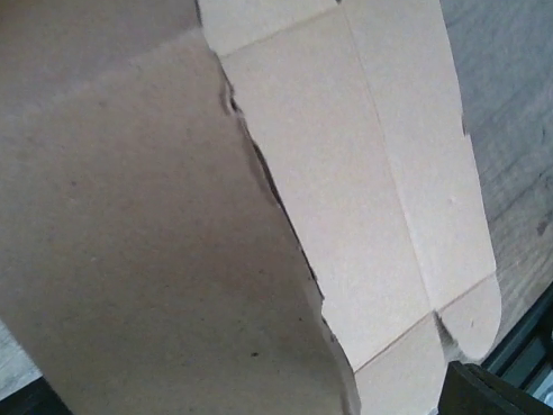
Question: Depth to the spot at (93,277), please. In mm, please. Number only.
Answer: 66

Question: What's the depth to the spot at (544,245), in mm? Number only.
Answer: 298

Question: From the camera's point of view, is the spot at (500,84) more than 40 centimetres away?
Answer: no

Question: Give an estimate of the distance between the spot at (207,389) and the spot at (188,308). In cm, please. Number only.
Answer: 1.9

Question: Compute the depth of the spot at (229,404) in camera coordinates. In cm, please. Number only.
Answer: 8.2

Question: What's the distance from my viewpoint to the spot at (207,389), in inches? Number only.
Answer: 3.1

